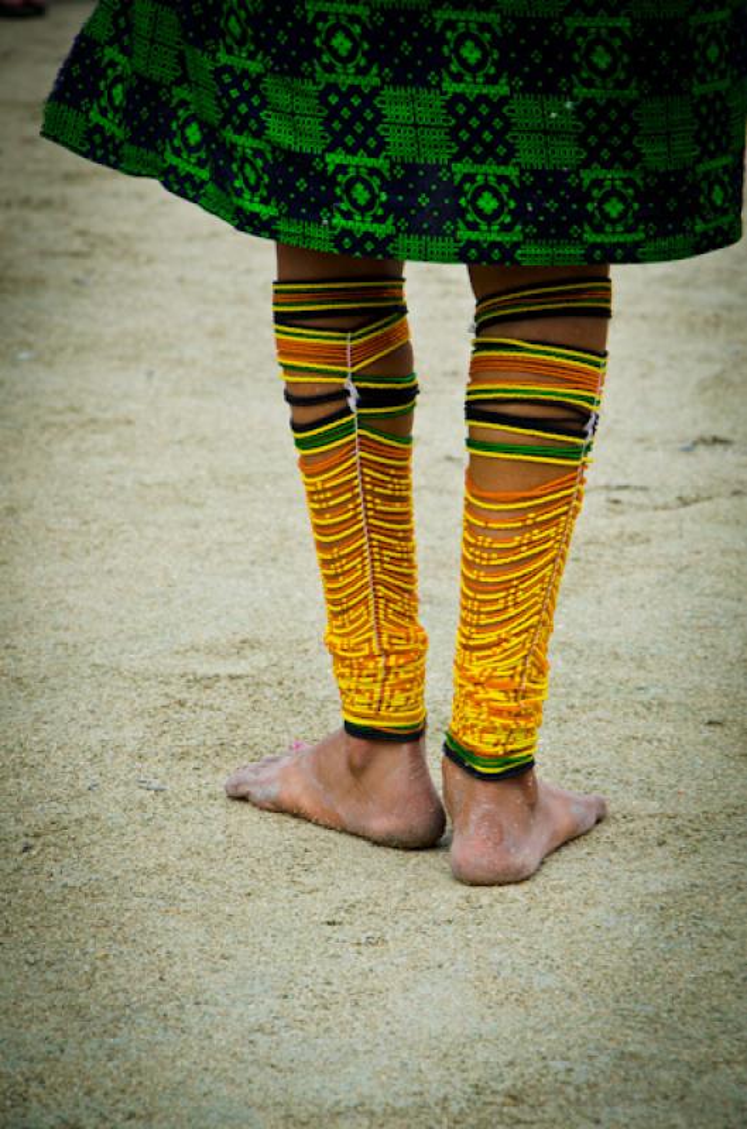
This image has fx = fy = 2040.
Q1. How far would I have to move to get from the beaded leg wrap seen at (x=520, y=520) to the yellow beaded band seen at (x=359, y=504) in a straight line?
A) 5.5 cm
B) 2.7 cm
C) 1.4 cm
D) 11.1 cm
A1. D) 11.1 cm

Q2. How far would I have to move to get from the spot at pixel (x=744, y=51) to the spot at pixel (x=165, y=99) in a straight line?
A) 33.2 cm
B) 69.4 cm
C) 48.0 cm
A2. A) 33.2 cm

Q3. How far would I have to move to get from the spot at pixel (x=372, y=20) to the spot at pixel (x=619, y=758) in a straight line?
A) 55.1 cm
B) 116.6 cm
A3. A) 55.1 cm

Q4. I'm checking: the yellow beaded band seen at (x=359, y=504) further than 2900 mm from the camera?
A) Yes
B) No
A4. B) No

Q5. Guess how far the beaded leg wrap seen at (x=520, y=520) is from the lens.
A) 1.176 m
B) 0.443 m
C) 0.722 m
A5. A) 1.176 m

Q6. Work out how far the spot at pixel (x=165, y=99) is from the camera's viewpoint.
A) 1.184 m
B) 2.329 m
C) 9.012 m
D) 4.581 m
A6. A) 1.184 m

